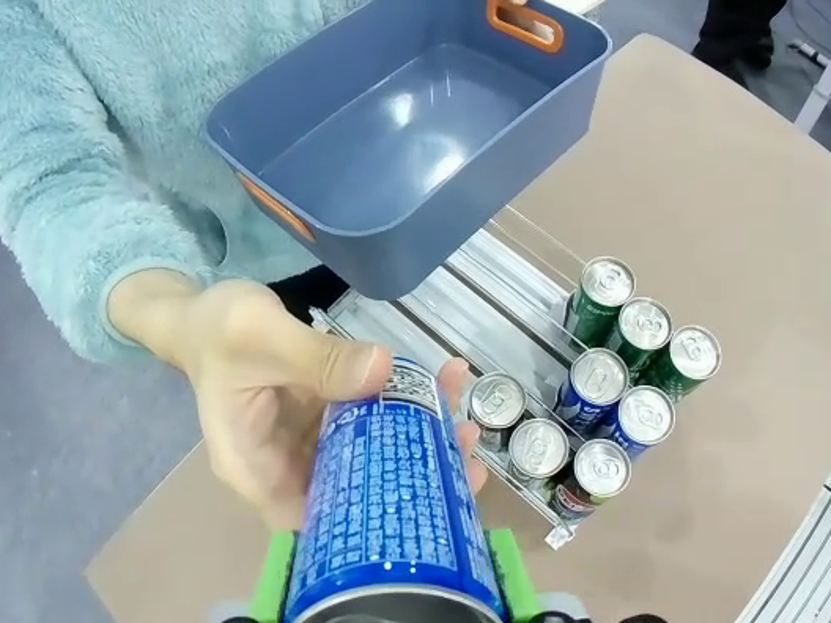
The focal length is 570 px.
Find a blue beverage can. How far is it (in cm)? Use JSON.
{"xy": [394, 504], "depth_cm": 12.2}
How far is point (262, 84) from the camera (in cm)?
39.3
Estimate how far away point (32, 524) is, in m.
1.563
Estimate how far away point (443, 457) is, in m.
0.149
